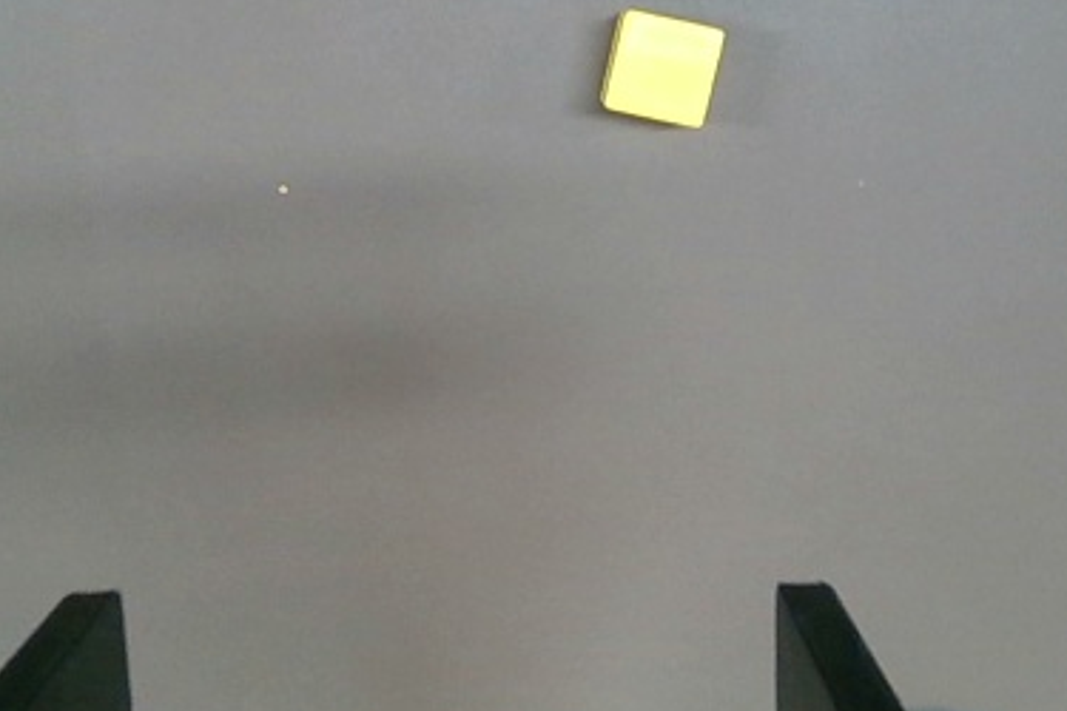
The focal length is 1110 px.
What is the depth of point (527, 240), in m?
0.604
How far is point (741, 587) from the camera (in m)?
0.636
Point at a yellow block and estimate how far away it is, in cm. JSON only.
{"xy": [667, 58], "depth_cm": 54.9}
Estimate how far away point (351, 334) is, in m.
0.615
